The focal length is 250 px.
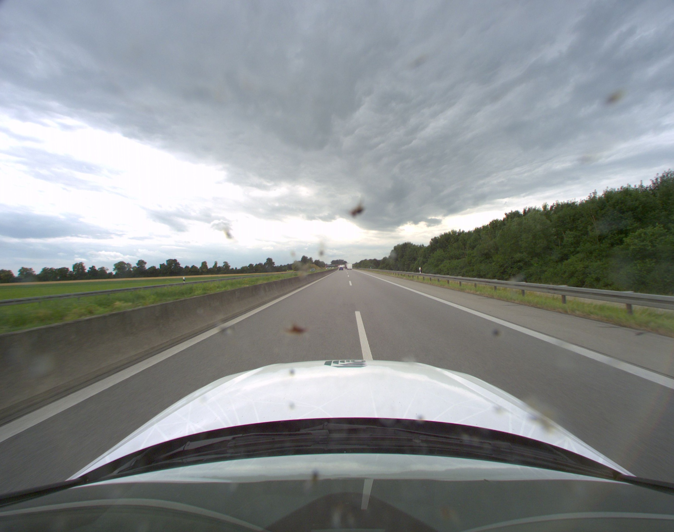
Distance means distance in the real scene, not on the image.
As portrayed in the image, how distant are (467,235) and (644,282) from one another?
52518 millimetres

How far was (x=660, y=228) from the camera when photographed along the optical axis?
26.6 metres

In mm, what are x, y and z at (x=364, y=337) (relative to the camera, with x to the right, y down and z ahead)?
(493, 1537, 5409)

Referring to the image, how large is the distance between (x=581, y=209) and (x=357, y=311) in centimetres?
4065

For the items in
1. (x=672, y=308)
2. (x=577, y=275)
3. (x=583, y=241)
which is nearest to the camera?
(x=672, y=308)

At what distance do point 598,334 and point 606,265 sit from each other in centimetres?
3085

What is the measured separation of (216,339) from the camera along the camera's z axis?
5.47 m

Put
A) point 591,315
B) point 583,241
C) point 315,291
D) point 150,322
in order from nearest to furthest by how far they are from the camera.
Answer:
1. point 150,322
2. point 591,315
3. point 315,291
4. point 583,241

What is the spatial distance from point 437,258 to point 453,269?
43.2 feet

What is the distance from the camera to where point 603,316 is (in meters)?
6.68

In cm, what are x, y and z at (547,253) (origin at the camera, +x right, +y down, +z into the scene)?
(3029, -165, 3708)

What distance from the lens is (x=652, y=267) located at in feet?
73.3

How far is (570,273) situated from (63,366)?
4060cm

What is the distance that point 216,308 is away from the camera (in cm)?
741

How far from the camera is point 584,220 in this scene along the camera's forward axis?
32427mm

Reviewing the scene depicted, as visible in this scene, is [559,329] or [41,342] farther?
[559,329]

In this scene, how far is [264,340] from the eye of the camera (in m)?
5.15

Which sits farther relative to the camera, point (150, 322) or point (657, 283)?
point (657, 283)

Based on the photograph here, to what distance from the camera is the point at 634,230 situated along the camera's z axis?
89.4 feet

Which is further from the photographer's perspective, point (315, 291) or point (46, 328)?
point (315, 291)

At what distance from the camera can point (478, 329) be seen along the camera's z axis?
19.2 feet

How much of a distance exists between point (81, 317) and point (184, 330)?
6.34 ft

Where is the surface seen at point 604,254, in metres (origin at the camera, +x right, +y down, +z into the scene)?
(28.93, -1.12, 27.76)
